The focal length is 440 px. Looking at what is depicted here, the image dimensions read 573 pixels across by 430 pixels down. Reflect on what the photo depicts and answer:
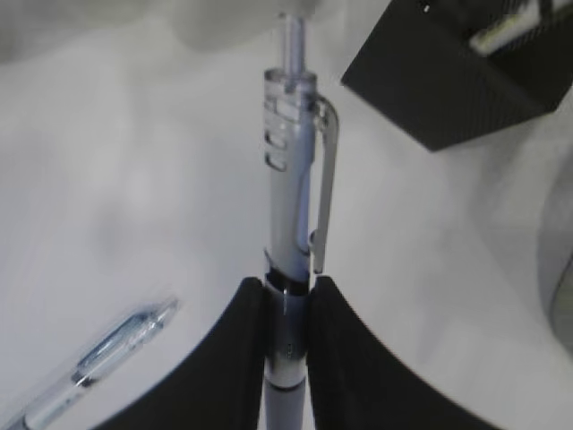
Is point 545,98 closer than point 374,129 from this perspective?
Yes

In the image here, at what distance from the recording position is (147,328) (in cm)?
25.3

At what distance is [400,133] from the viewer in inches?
10.60

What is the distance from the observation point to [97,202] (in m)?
0.26

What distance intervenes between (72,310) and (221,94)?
5.91 inches

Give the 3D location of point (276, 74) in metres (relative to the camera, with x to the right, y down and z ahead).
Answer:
(-0.002, -0.025, 0.090)

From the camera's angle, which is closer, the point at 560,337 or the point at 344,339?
the point at 344,339

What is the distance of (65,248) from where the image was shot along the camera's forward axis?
25.2 centimetres

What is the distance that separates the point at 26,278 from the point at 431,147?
24.2cm

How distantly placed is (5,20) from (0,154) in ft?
0.26

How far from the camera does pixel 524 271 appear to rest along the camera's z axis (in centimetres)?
27.1

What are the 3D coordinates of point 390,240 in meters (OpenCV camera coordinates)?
(0.062, 0.026, 0.267)

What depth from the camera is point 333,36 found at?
26.7 cm

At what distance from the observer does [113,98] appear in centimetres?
25.8

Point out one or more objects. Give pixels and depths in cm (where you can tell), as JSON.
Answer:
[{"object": "holder", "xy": [448, 80]}, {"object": "grey pen", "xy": [291, 180], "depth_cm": 9.6}, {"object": "pale ruler", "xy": [509, 27], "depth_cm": 19.2}]

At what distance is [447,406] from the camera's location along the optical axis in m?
0.06

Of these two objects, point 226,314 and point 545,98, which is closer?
point 226,314

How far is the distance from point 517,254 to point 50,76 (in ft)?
0.97
